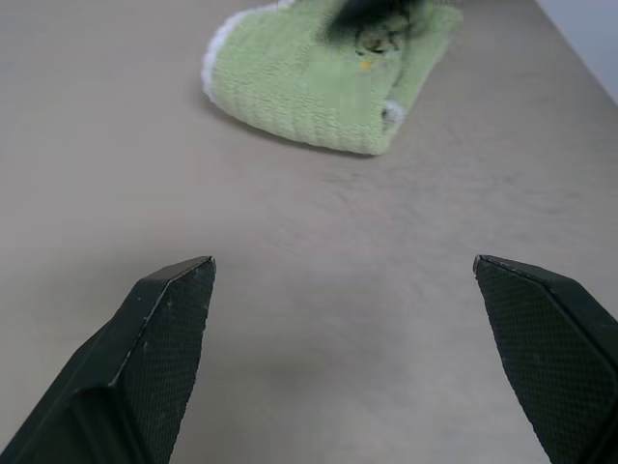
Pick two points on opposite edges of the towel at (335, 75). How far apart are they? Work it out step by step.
Actual span ≈ 13.1 cm
Edges: (202, 69), (425, 80)
Span in the image = √((425 − 202)² + (80 − 69)²) = 223 px
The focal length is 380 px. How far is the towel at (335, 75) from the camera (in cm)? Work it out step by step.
Distance = focal length × actual span ÷ span in the image = 380 × 13.1 ÷ 223 = 22.3 cm
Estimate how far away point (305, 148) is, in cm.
21.3
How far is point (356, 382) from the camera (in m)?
0.14
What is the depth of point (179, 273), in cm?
8.3
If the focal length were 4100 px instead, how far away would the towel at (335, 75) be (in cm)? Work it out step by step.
Distance = focal length × actual span ÷ span in the image = 4100 × 13.1 ÷ 223 = 240.9 cm
